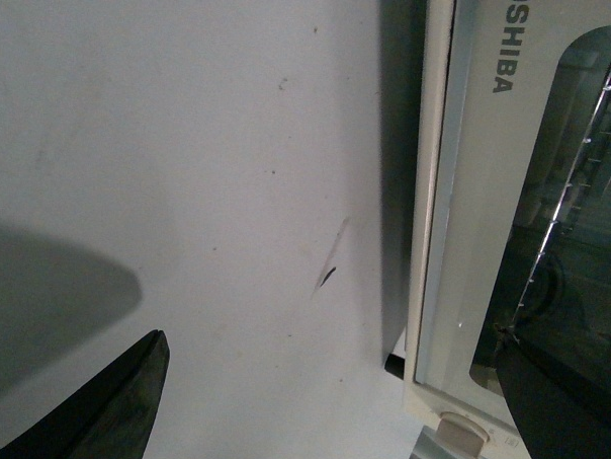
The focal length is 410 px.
Q1. what in-plane offset gets the end effector aligned with the TOSHIBA lettering @ (507, 45) in the wrist cam view
(in cm) Round it.
A1. Right 6 centimeters; up 6 centimeters.

Q2. How far does the arm still need to advance before the fingertips are even with the TOSHIBA lettering @ (507, 45) (cm)? Round it.
A2. 7 centimeters.

